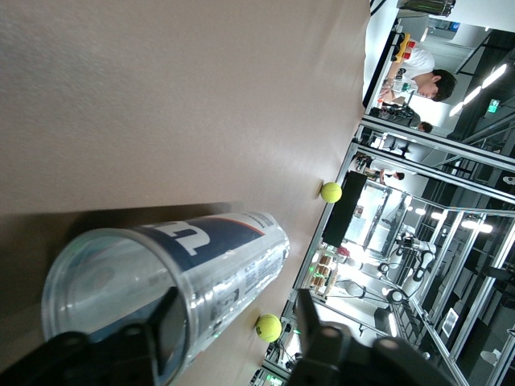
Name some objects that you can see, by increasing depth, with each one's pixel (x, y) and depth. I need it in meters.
1. clear plastic tennis ball can: [104, 281], 0.163 m
2. yellow tennis ball: [268, 327], 0.790 m
3. yellow tennis ball: [331, 192], 1.013 m

